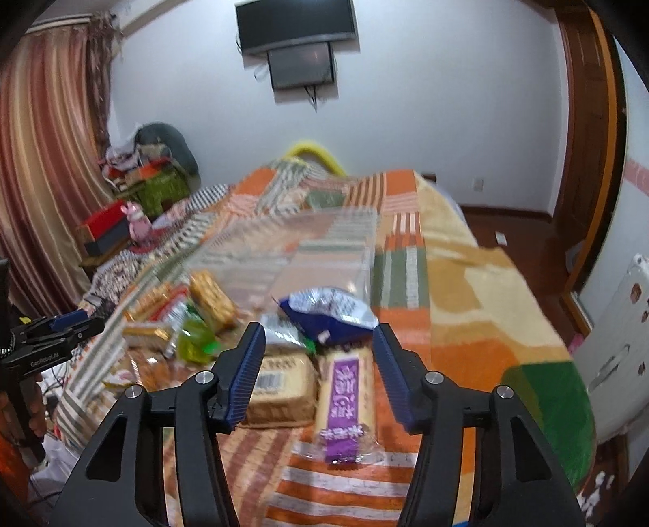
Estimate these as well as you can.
The blue bag seen at (x=328, y=312) width?

5.5 cm

For this photo, is the blue bag seen at (x=328, y=312) or the purple-labelled cake packet seen at (x=347, y=397) closer to the camera?

the purple-labelled cake packet

How much does the blue bag seen at (x=328, y=312) measure along its longest side?

8.1 cm

From the camera, how far is the tan bar-coded pack seen at (x=279, y=385)?

18.3 cm

